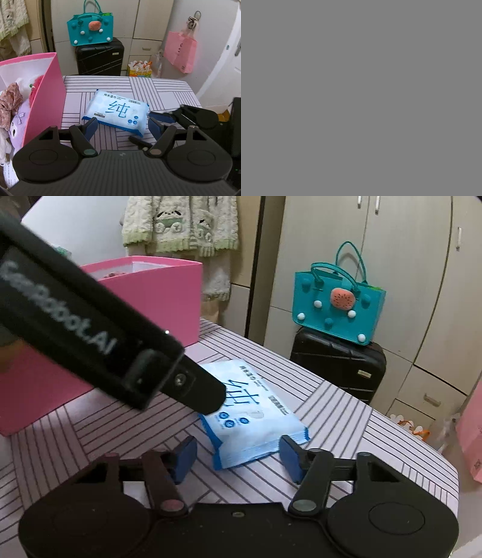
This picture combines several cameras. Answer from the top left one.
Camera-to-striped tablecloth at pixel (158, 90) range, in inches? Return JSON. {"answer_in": 11.9}
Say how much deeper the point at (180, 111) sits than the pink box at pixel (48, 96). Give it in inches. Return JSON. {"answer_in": 1.6}
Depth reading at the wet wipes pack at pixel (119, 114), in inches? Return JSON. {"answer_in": 8.4}
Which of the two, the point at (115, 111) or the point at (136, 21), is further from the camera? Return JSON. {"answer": "point at (136, 21)"}
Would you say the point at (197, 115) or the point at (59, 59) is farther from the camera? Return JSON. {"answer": "point at (59, 59)"}
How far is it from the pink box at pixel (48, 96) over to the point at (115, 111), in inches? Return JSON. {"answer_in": 5.0}
